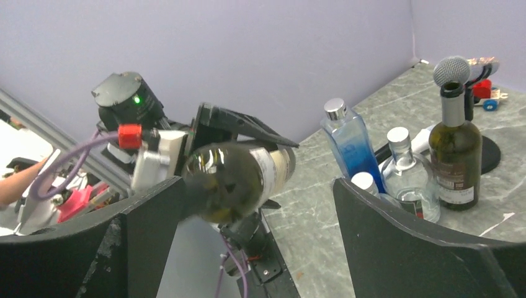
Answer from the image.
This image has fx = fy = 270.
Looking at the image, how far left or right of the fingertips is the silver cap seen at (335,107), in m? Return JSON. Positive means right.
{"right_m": 0.116}
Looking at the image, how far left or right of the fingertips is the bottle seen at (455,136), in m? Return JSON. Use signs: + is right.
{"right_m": 0.301}
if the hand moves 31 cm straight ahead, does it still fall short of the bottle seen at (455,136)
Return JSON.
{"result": false}
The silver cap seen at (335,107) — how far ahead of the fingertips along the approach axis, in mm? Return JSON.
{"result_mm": 256}
